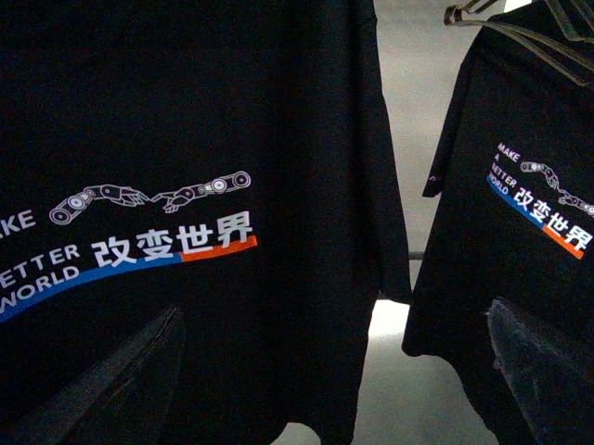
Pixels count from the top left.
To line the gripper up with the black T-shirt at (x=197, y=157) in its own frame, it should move 3.8in to the left and 1.6in down.
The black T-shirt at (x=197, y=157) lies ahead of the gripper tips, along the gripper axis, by 9.4in.
